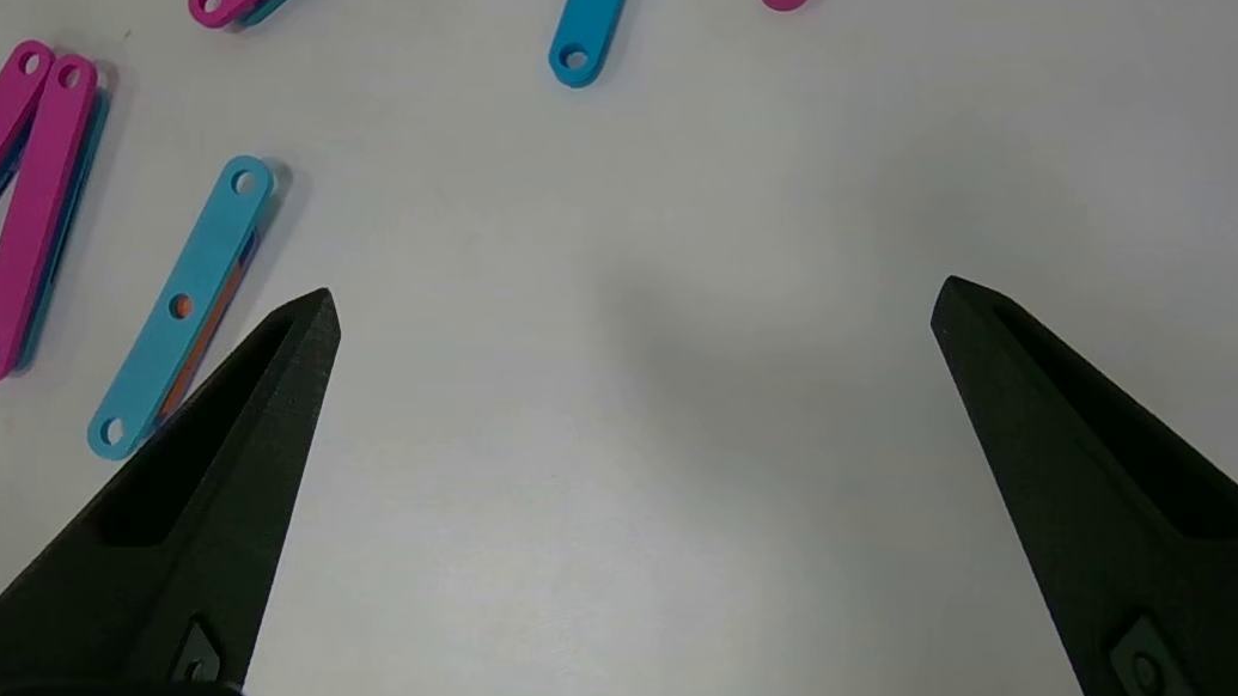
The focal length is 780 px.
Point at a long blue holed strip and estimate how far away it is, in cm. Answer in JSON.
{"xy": [147, 389], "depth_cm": 27.5}
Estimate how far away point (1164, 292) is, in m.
0.232
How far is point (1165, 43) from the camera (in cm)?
24.1
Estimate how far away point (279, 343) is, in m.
0.109
